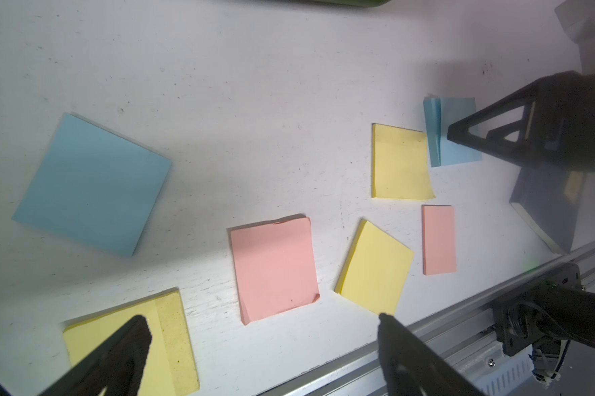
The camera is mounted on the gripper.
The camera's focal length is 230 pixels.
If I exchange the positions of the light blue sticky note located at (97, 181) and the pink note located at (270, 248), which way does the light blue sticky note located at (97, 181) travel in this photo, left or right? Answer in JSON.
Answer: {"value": "right"}
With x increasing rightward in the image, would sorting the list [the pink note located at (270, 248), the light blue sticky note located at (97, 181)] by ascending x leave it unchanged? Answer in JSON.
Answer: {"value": "no"}
